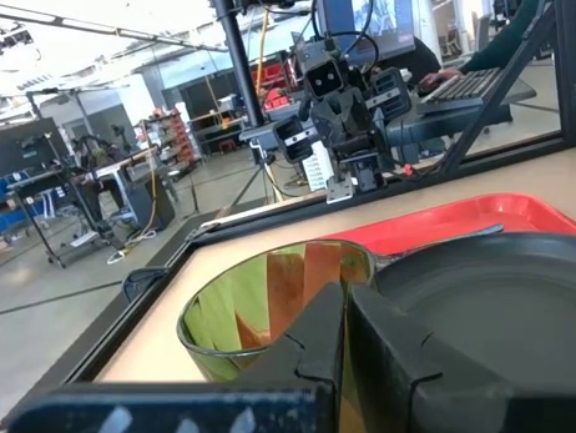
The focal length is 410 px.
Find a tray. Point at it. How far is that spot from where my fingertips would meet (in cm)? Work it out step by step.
Where the fingertips would meet: at (345, 300), depth ≈ 11.0 cm
Tray: at (519, 211), depth ≈ 56.2 cm
Ahead = object depth − fingertip depth = 56.2 − 11.0 = 45.2 cm
Right of the fingertips ≈ 28.6 cm
Down from the fingertips ≈ -4.4 cm
Total distance = √(ahead² + right² + down²) = √(45.2² + 28.6² + (-4.4)²) = 53.7 cm
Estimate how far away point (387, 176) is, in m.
0.887
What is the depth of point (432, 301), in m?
0.398
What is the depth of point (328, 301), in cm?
9.1
